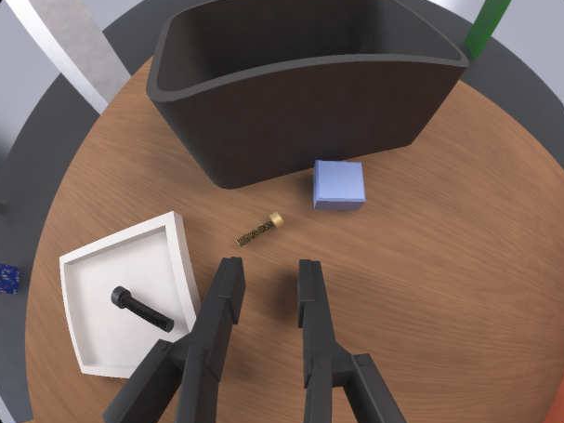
farther item, the tray at <146, 281> vs the bin at <302, 94>: the tray
the block at <338, 185> camera depth: 12.8 centimetres
closer to viewer the spot at <238, 161> vs the spot at <373, 33>: the spot at <238, 161>
point-to-point distance the bolt at <266, 227>–the bin at <302, 94>: 8.2 centimetres
the spot at <440, 150> camera range: 15.6 centimetres
3D dist the block at <338, 185> to the spot at <50, 214>: 31.4 centimetres
